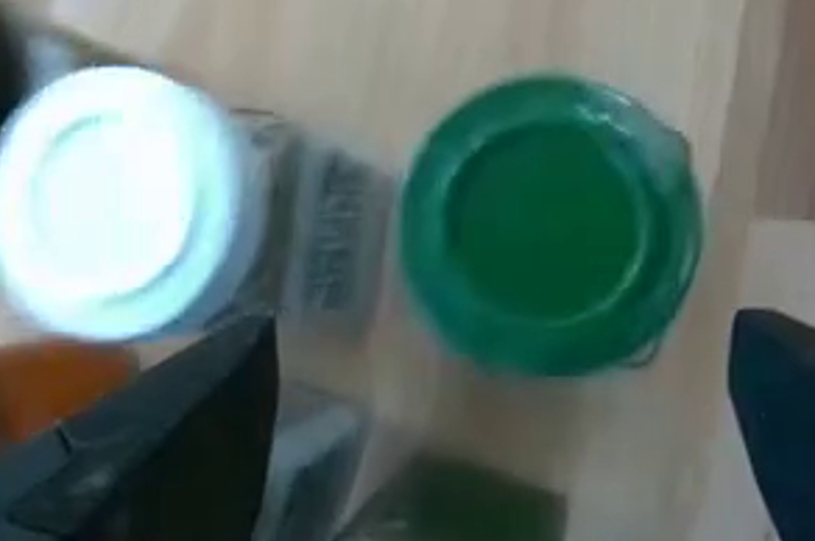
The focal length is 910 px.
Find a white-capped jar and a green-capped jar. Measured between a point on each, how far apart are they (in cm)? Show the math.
White-capped jar: at (110, 202), depth ≈ 14.4 cm
Green-capped jar: at (554, 230), depth ≈ 13.0 cm
Offset across the image ≈ 6.9 cm
Depth offset = 14.4 - 13.0 = 1.4 cm
Straight-line distance = √(offset across the image² + depth offset²) = √(6.9² + 1.4²) = 7.0 cm
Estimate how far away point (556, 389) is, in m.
0.232
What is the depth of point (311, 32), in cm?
25.3
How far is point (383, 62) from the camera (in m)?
0.248
